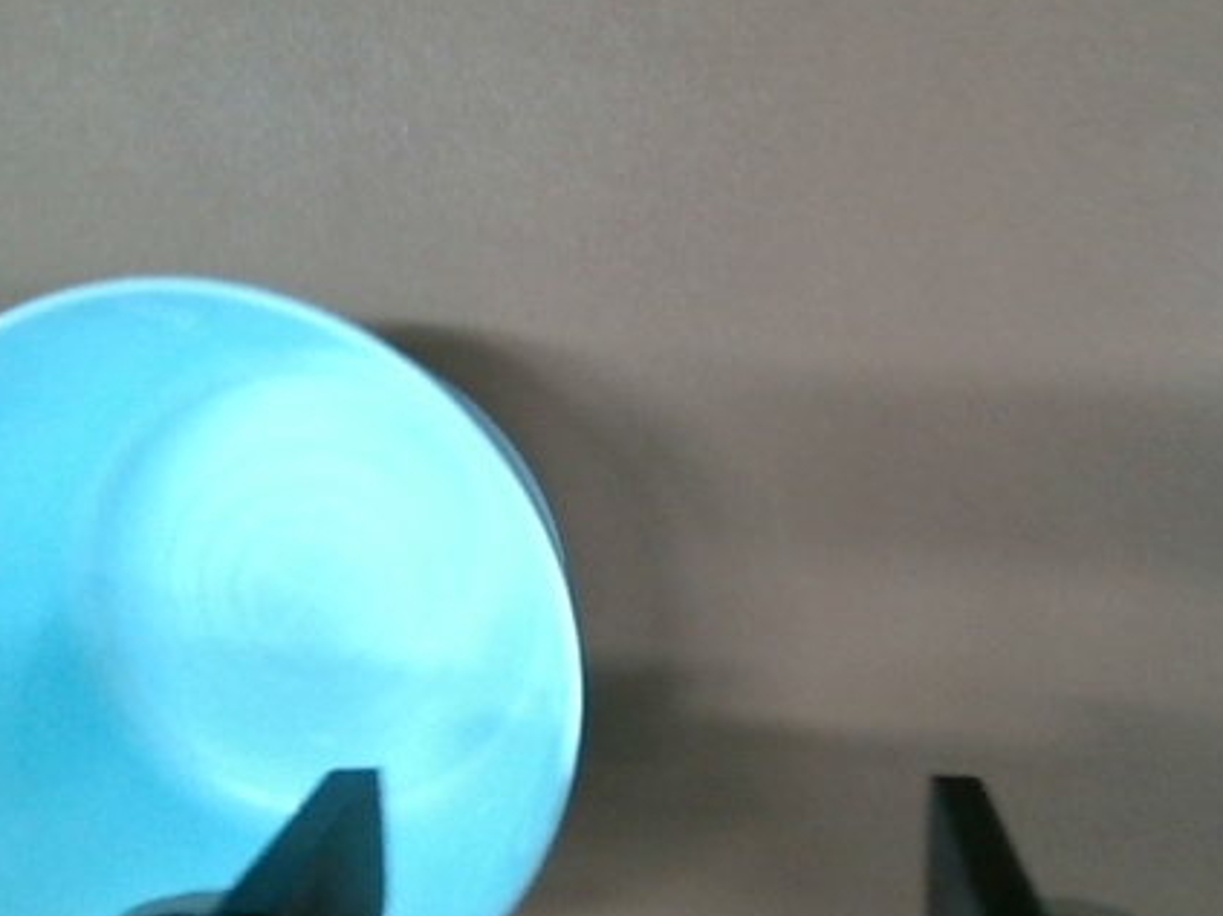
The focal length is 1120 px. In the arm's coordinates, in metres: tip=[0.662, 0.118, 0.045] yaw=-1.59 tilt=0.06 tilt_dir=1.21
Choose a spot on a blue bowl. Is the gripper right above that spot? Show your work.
Blue bowl: at (183, 640)
Where the gripper would land: (694, 701)
Offset right in the image ≈ -0.094 m
Offset up in the image ≈ 0.014 m
Image right, in the arm's axes = (cos(yaw), sin(yaw)) = (cos(-1.59), sin(-1.59)) = (-0.019, -1.000)
Image up, in the arm's axes = (-sin(yaw), cos(yaw)) = (1.000, -0.019)
Move = offset right × image right + offset up × image up = -0.094 × (-0.019, -1.000) + 0.014 × (1.000, -0.019) = (0.016, 0.094) m
New position = tip + move = (0.662, 0.118) + (0.016, 0.094) = (0.678, 0.212) m
Length of the move = √(0.016² + 0.094²) = 0.095 m
Lined up (within 0.02 m)? 0.095 ≥ 0.02, so no
